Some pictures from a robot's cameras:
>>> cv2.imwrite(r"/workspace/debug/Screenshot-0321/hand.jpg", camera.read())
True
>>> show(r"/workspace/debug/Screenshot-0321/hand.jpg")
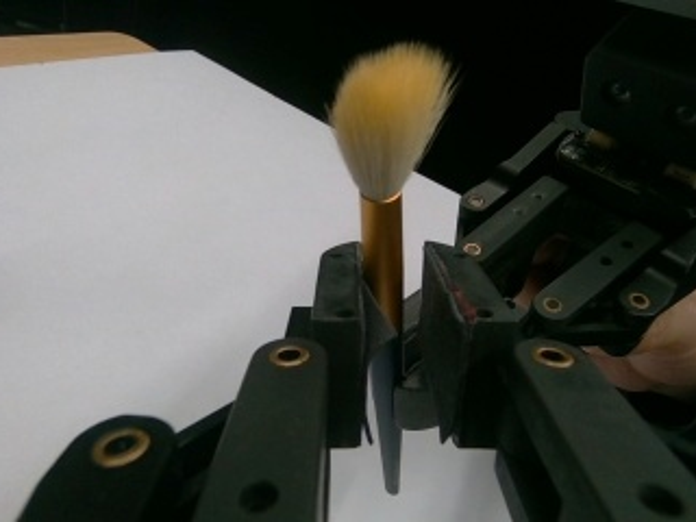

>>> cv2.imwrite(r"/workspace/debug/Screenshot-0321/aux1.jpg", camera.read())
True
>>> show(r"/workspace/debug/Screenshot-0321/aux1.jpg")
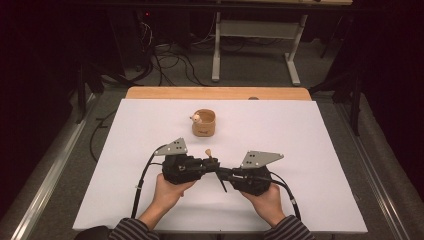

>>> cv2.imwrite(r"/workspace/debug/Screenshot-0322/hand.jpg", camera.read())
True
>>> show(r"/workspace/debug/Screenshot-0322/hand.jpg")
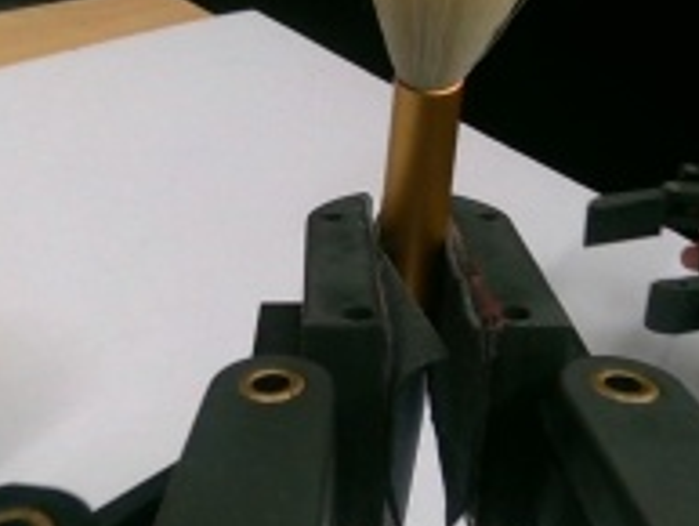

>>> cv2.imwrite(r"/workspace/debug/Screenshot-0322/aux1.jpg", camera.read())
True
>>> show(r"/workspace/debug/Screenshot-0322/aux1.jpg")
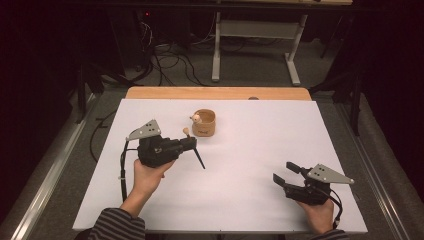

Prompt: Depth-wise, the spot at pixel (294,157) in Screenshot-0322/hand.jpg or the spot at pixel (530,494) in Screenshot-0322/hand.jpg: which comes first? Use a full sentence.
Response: The nearer to the camera, of the spot at pixel (294,157) in Screenshot-0322/hand.jpg and the spot at pixel (530,494) in Screenshot-0322/hand.jpg, is the spot at pixel (530,494) in Screenshot-0322/hand.jpg.

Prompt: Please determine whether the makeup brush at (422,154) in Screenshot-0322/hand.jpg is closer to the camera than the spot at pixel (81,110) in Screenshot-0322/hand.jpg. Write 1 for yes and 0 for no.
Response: 1

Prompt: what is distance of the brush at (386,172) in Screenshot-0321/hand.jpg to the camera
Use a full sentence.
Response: Seen from the camera, the brush at (386,172) in Screenshot-0321/hand.jpg lies at a depth of 8.4 centimetres.

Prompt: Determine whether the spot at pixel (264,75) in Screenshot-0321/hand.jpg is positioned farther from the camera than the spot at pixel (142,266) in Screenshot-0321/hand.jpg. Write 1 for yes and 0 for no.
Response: 1

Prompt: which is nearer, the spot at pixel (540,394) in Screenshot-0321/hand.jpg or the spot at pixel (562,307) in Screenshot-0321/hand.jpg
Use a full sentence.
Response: In the comparison between the spot at pixel (540,394) in Screenshot-0321/hand.jpg and the spot at pixel (562,307) in Screenshot-0321/hand.jpg, the closer to the camera is the spot at pixel (540,394) in Screenshot-0321/hand.jpg.

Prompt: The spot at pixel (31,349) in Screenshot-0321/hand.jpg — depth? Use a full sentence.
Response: The distance from the camera to the spot at pixel (31,349) in Screenshot-0321/hand.jpg is 20.8 centimetres.

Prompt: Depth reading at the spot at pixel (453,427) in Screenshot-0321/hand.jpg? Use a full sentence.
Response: Relative to the camera, the spot at pixel (453,427) in Screenshot-0321/hand.jpg sits at a depth of 8.0 centimetres.

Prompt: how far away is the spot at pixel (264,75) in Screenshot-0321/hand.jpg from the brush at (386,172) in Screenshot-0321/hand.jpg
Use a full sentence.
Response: The 3D distance between the brush at (386,172) in Screenshot-0321/hand.jpg and the spot at pixel (264,75) in Screenshot-0321/hand.jpg comes to 92.7 centimetres.

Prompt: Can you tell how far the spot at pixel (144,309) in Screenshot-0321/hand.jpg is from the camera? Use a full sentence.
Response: Along the camera's viewing axis, the spot at pixel (144,309) in Screenshot-0321/hand.jpg is 24.8 centimetres out.

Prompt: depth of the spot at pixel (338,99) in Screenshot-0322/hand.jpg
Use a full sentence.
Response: The distance between the lens and the spot at pixel (338,99) in Screenshot-0322/hand.jpg is 55.9 centimetres.

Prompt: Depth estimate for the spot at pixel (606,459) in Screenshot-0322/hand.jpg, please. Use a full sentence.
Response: The range from the camera to the spot at pixel (606,459) in Screenshot-0322/hand.jpg is 6.5 centimetres.

